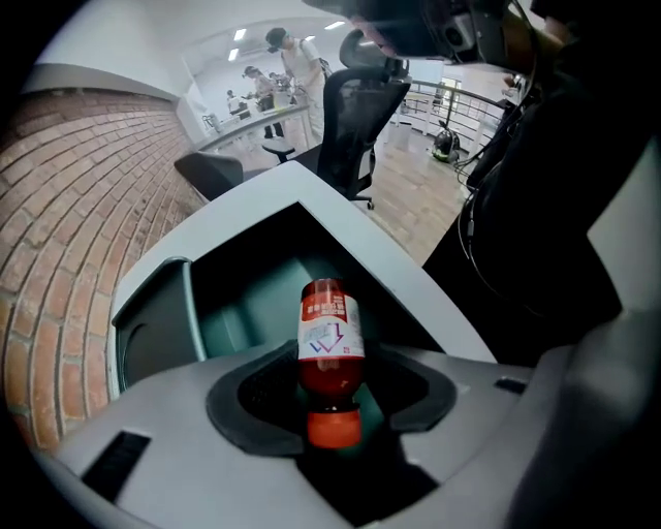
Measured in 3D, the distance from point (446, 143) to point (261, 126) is 2051 mm.
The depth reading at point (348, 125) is 514 mm.
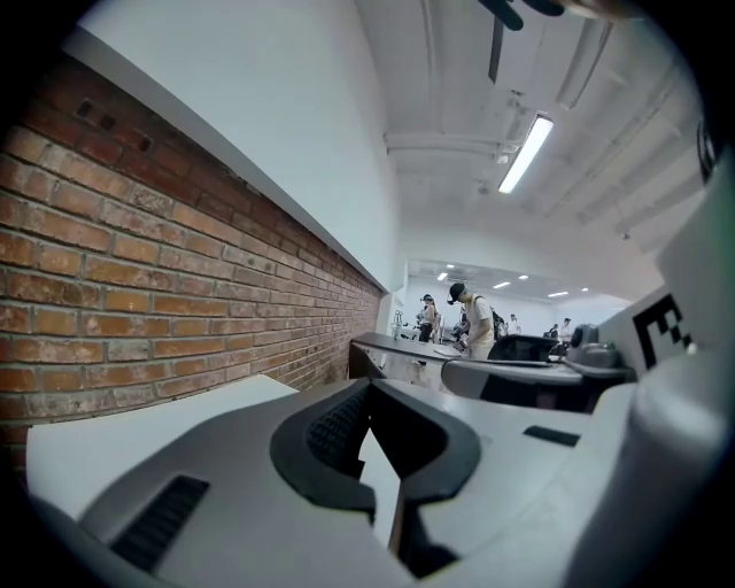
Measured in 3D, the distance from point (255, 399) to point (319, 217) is 745 mm.
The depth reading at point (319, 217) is 704 mm.
